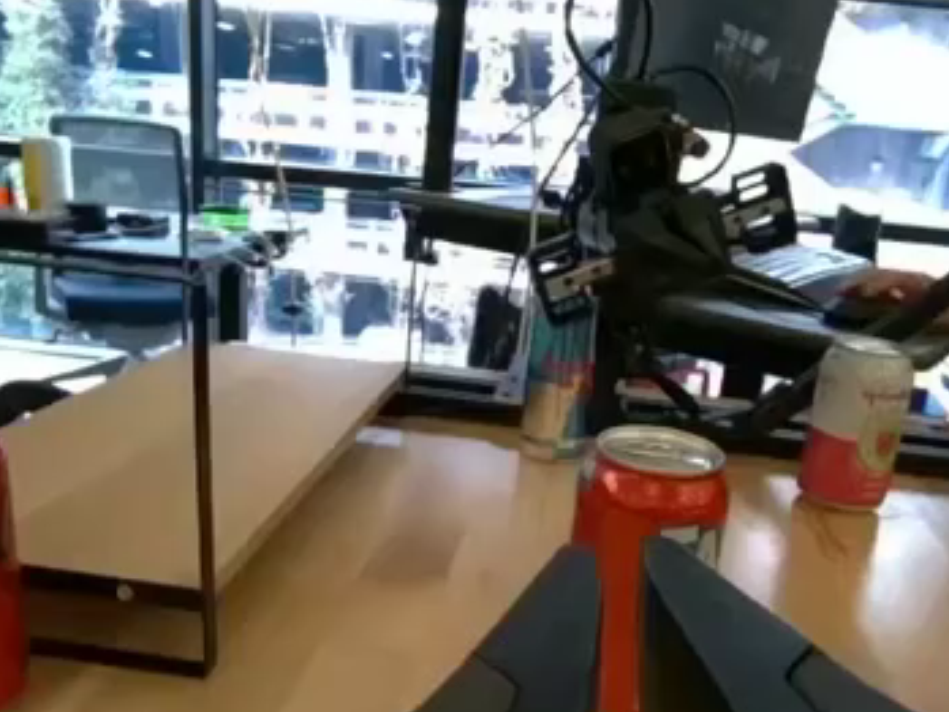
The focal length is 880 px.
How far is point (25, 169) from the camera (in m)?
2.143
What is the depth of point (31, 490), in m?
0.459
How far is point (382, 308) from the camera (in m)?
3.276
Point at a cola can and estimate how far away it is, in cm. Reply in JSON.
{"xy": [855, 411], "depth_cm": 62.1}
